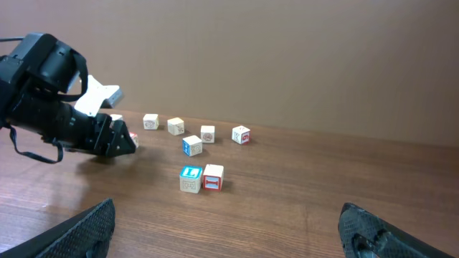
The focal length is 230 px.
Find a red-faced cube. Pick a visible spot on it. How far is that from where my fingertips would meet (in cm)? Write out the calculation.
Where the fingertips would meet: pixel (226, 213), depth: about 9.5 cm
Red-faced cube: pixel (212, 179), depth: about 37.8 cm
Forward = object depth - fingertip depth = 37.8 - 9.5 = 28.3 cm
Right of the fingertips: about -2.3 cm
Down from the fingertips: about 4.8 cm
Distance = sqrt(forward^2 + right^2 + down^2) = sqrt(28.3^2 + (-2.3)^2 + 4.8^2) = 28.8 cm
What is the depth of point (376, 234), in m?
0.072
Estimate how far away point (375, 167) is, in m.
0.472
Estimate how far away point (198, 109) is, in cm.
64.3
